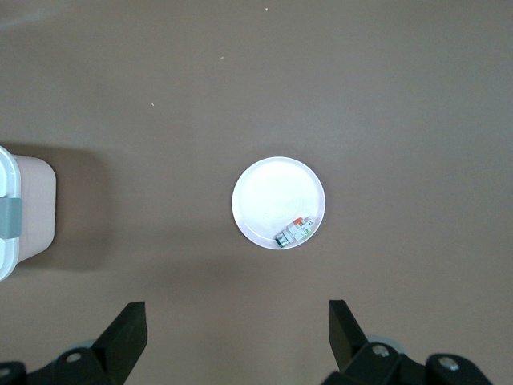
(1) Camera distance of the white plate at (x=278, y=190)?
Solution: 62.8 cm
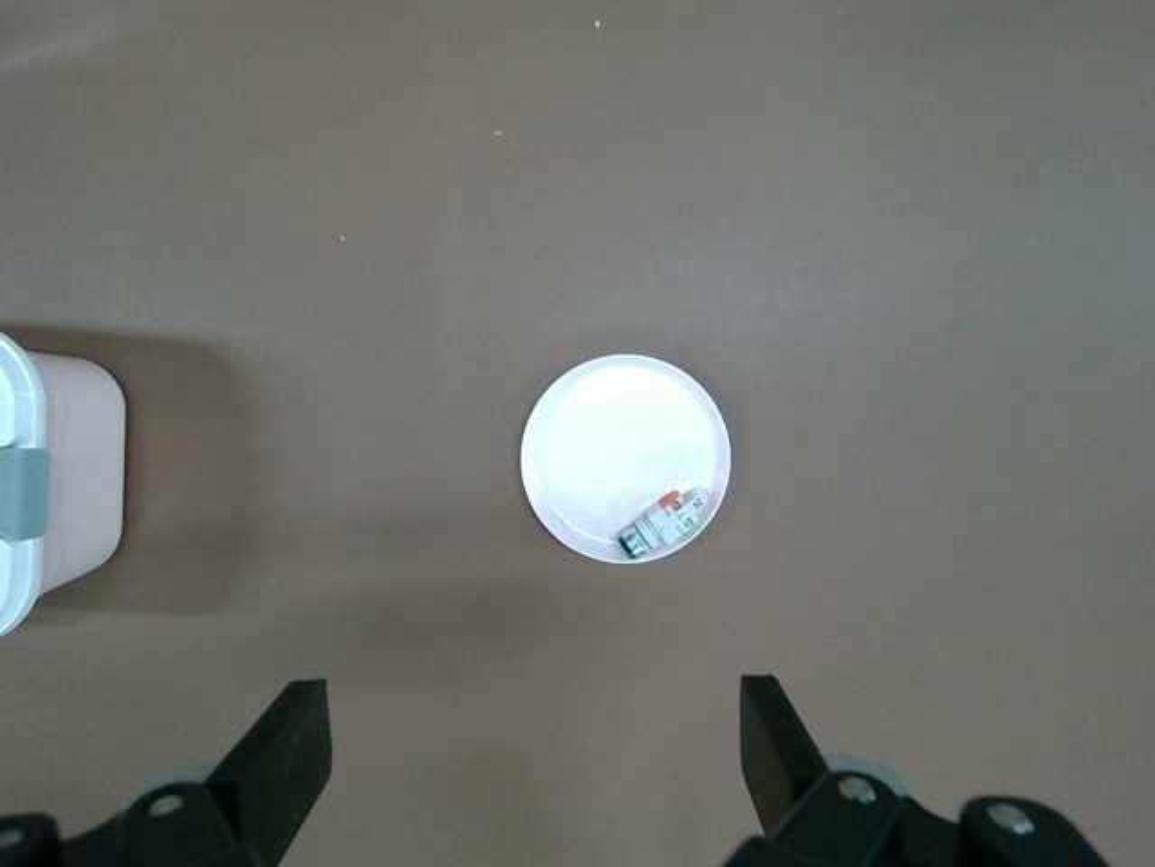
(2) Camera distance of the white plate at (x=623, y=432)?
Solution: 63.0 cm
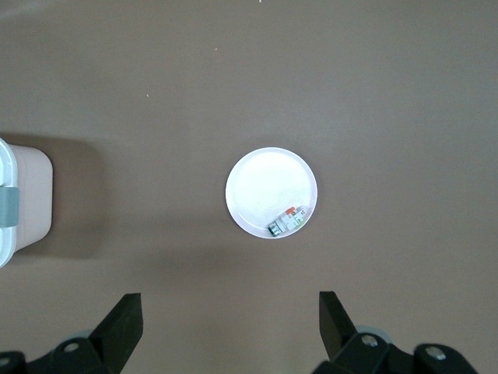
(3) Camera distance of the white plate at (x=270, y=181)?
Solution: 62.1 cm
